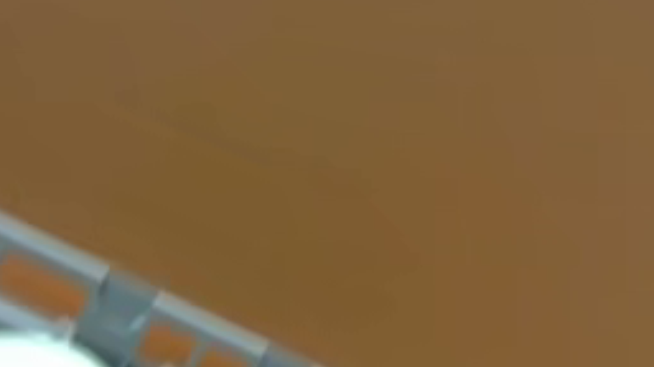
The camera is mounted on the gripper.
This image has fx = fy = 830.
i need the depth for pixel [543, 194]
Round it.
About 63 centimetres from the camera.
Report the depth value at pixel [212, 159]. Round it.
It's about 62 centimetres away.
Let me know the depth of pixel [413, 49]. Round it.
Around 60 centimetres.
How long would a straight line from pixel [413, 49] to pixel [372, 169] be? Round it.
The distance is about 9 centimetres.
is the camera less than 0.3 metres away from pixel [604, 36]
No
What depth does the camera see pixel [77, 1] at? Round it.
I'd estimate 59 centimetres.
